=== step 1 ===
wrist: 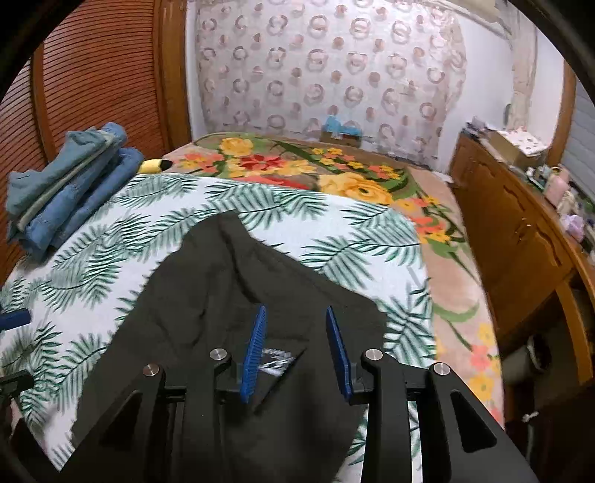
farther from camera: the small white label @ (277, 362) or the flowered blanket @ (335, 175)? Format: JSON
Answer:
{"result": "flowered blanket"}
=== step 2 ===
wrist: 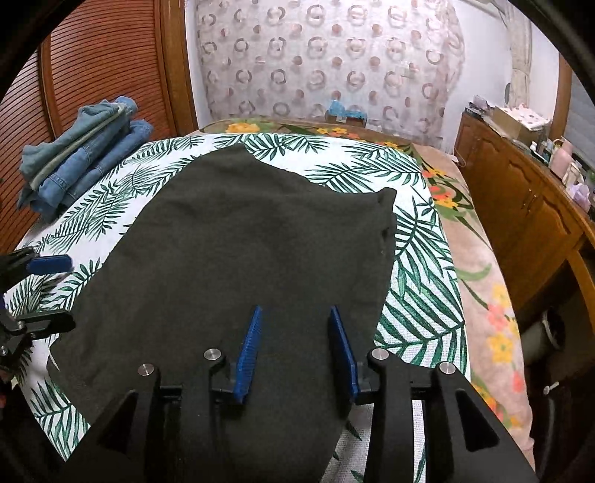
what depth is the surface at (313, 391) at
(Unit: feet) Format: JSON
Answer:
{"result_ft": 0.3}
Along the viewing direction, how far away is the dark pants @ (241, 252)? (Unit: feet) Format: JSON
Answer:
{"result_ft": 0.5}
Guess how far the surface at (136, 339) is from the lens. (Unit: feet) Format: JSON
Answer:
{"result_ft": 0.3}
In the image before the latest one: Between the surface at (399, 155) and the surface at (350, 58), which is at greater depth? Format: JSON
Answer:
{"result": "surface at (399, 155)"}
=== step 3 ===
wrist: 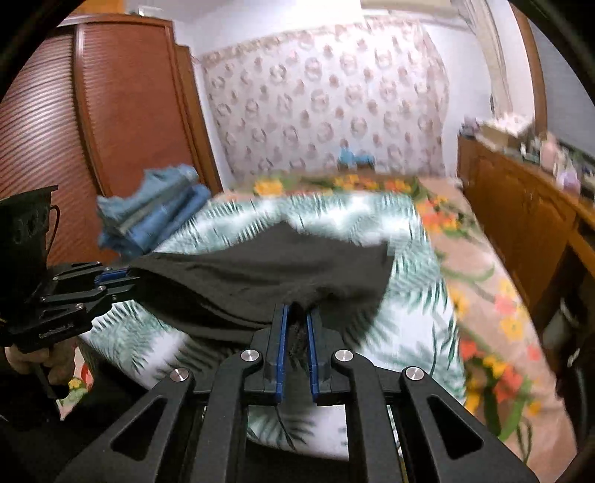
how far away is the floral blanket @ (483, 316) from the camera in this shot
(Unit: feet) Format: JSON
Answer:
{"result_ft": 1.4}
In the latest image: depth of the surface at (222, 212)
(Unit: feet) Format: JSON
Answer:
{"result_ft": 1.7}
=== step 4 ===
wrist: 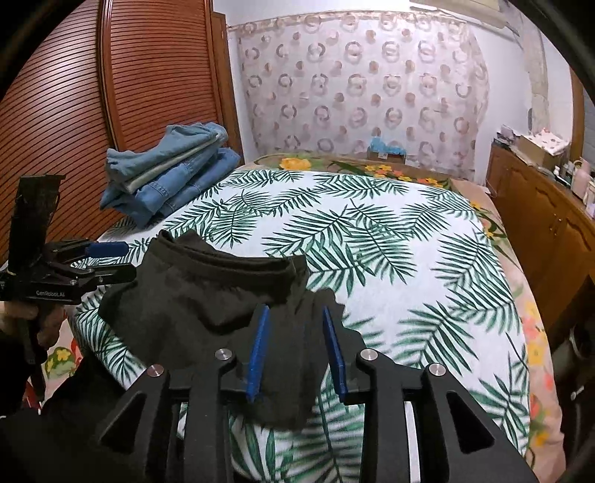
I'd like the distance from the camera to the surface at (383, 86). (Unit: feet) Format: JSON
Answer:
{"result_ft": 4.5}
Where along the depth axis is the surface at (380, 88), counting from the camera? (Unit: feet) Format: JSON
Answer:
{"result_ft": 4.6}
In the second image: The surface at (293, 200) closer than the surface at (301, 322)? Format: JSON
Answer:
{"result": false}
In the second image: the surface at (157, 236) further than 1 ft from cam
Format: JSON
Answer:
{"result": false}
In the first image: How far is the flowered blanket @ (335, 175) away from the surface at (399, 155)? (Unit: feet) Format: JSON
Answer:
{"result_ft": 3.5}
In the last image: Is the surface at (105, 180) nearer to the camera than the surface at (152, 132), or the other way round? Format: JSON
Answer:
{"result": "surface at (105, 180)"}
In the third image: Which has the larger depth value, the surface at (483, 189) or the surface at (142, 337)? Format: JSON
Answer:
{"result": "surface at (483, 189)"}
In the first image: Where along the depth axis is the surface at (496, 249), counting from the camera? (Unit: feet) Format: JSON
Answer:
{"result_ft": 3.1}
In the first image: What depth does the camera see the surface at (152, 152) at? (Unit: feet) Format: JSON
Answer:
{"result_ft": 3.0}
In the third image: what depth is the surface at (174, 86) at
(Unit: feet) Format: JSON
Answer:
{"result_ft": 3.1}
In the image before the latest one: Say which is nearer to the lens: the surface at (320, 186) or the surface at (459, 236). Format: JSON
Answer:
{"result": "surface at (459, 236)"}
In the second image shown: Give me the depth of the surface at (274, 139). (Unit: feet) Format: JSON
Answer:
{"result_ft": 1.0}
